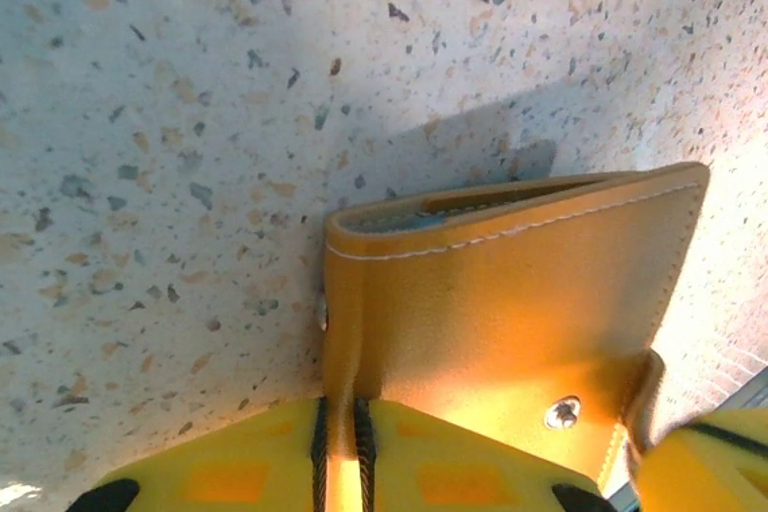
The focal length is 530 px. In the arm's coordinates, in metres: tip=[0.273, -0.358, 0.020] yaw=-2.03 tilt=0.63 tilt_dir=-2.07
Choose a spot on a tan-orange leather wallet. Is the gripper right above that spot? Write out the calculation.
Tan-orange leather wallet: pixel (485, 305)
Spot straight below the gripper: (343, 426)
Gap right in the image: about 0.022 m
Gap up in the image: about 0.022 m
Image right, in the arm's axes = (cos(yaw), sin(yaw)) = (cos(-2.03), sin(-2.03)) = (-0.443, -0.896)
Image up, in the arm's axes = (-sin(yaw), cos(yaw)) = (0.896, -0.443)
Move = gap right * image right + gap up * image up = 0.022 * (-0.443, -0.896) + 0.022 * (0.896, -0.443) = (0.010, -0.029) m
Target = tip + move = (0.273, -0.358) + (0.010, -0.029) = (0.283, -0.387) m
Length of the move = sqrt(0.010^2 + (-0.029)^2) = 0.031 m
Lined up (within 0.02 m)? 0.031 >= 0.02, so no
